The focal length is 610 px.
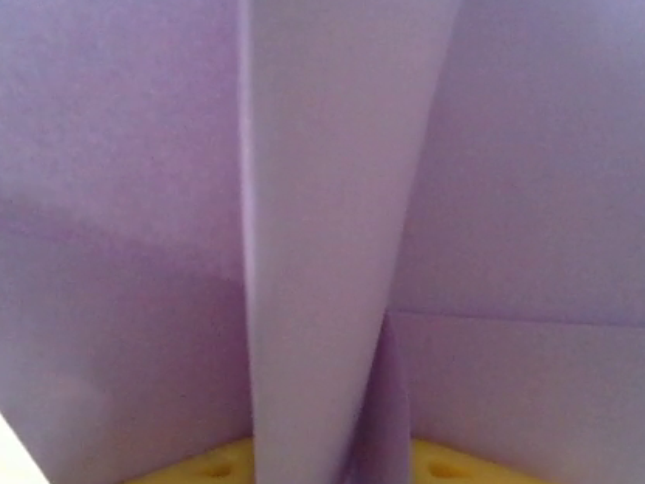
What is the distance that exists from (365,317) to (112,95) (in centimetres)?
5.1

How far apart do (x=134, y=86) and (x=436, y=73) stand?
0.148 ft

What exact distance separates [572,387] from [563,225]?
0.087 ft

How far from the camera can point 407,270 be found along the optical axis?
95mm

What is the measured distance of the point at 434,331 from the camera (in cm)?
9.7

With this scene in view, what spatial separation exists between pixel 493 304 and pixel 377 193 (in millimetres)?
26

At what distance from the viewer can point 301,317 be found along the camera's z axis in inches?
3.64

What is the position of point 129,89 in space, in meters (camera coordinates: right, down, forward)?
(-0.029, -0.023, 0.092)

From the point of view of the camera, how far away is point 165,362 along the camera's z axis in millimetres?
96

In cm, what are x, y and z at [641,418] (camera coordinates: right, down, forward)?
(5.1, 2.8, 9.7)

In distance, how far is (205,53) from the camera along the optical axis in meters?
0.089

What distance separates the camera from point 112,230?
0.098 m

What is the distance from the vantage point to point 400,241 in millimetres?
93

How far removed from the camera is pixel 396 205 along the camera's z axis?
0.300 feet

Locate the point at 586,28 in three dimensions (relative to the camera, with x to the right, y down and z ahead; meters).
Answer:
(0.037, -0.030, 0.085)

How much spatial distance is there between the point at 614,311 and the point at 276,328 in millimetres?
52

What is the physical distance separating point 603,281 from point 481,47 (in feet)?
0.132

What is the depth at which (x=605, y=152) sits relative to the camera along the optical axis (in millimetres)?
89
